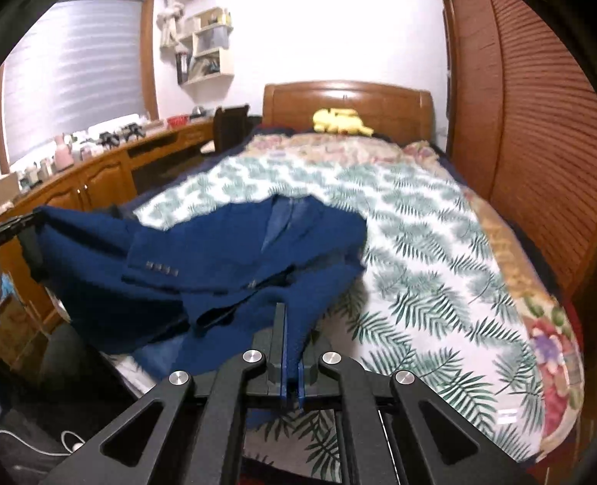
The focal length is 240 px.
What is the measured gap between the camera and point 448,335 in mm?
301

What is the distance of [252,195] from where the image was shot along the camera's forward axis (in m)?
0.82

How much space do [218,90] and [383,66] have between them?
1622 millimetres

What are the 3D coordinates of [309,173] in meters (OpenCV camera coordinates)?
(0.051, -0.310, 1.032)

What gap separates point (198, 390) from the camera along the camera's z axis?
0.06 metres

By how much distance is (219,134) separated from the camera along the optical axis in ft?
4.68

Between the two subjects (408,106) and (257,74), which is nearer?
(408,106)

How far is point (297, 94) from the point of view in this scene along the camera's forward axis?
1787 millimetres

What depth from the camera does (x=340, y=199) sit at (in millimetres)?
760

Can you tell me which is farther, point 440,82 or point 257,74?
point 257,74

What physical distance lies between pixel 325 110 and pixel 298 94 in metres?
0.34

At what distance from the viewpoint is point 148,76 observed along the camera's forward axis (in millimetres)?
1414

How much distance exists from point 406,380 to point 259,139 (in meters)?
1.87

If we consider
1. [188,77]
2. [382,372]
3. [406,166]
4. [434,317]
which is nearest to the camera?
[382,372]

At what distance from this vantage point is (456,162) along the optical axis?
49.68 inches

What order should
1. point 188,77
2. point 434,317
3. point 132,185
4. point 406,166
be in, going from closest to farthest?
point 434,317, point 406,166, point 132,185, point 188,77

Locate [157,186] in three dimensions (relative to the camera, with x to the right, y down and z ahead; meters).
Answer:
(-1.061, -0.434, 1.529)

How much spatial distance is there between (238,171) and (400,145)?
1.21m

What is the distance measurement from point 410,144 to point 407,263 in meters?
1.44

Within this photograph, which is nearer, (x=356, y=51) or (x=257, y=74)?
(x=356, y=51)

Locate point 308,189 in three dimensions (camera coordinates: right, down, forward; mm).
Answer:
(36, -194, 858)

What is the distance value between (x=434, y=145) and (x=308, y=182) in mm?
1164

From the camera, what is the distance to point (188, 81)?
1.78 metres
